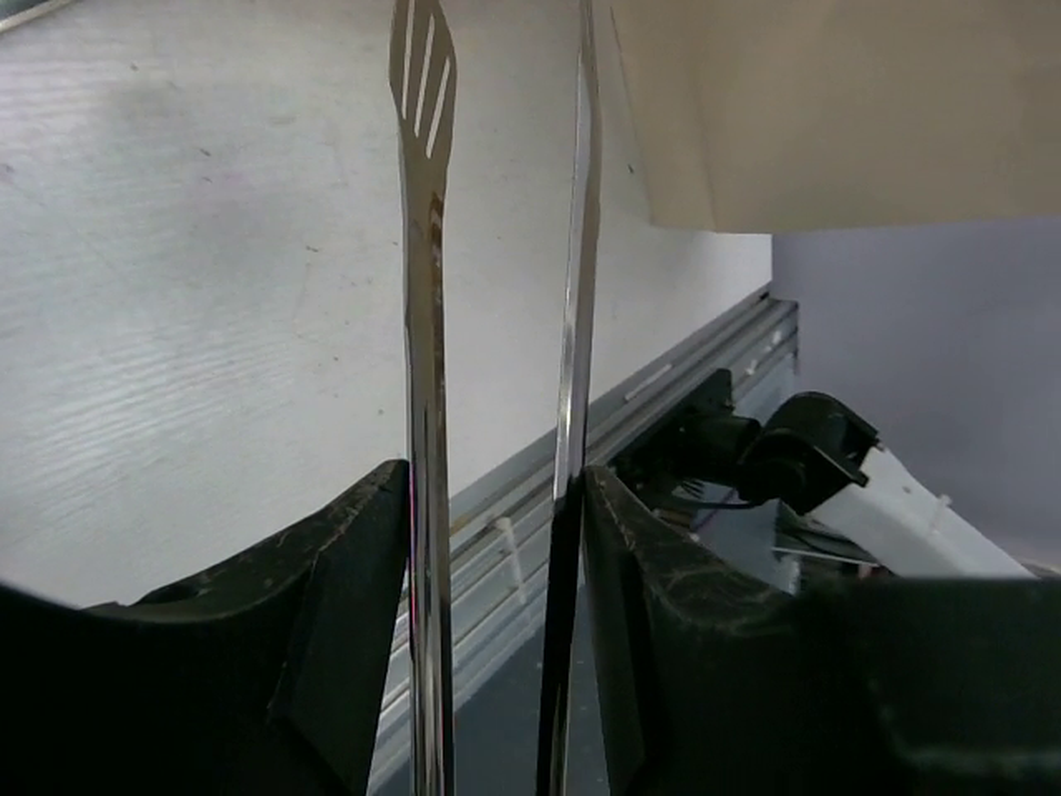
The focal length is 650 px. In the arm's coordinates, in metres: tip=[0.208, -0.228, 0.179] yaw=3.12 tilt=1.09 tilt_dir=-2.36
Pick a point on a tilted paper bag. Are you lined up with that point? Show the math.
Tilted paper bag: pixel (828, 115)
Going straight down, the gripper lands at: (160, 398)
Gap right in the picture ≈ 0.269 m
Gap up in the picture ≈ 0.129 m
Picture right, in the arm's axes = (cos(yaw), sin(yaw)) = (cos(3.12), sin(3.12)) = (-1.000, 0.022)
Picture up, in the arm's axes = (-sin(yaw), cos(yaw)) = (-0.022, -1.000)
Move = gap right × picture right + gap up × picture up = 0.269 × (-1.000, 0.022) + 0.129 × (-0.022, -1.000) = (-0.272, -0.123) m
New position = tip + move = (0.208, -0.228) + (-0.272, -0.123) = (-0.064, -0.351) m
Distance to move = √((-0.272)² + (-0.123)²) = 0.299 m
Lined up (within 0.02 m)? 0.299 ≥ 0.02, so no
